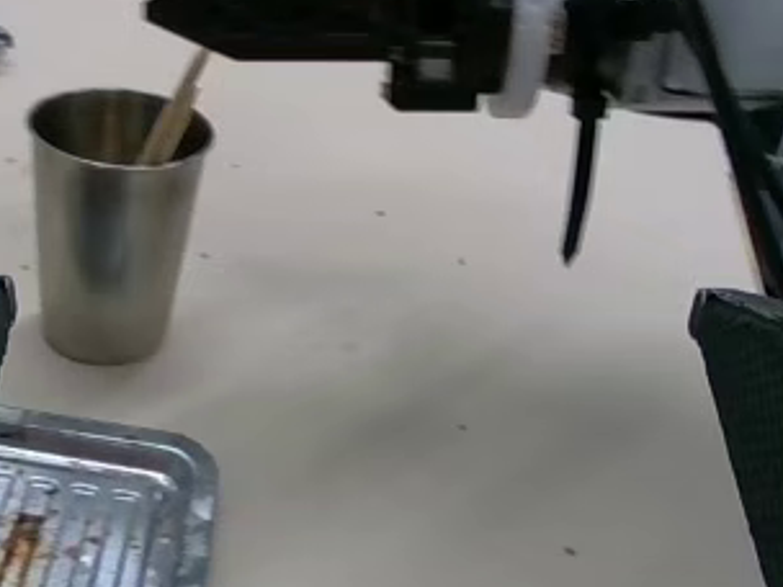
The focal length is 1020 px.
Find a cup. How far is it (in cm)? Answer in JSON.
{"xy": [112, 220], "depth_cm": 32.1}
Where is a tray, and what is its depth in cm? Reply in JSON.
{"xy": [88, 554], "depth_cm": 28.0}
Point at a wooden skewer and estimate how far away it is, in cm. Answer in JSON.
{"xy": [173, 117], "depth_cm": 33.8}
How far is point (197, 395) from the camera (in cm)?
35.7
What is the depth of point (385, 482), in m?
0.332
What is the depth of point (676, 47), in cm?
30.9
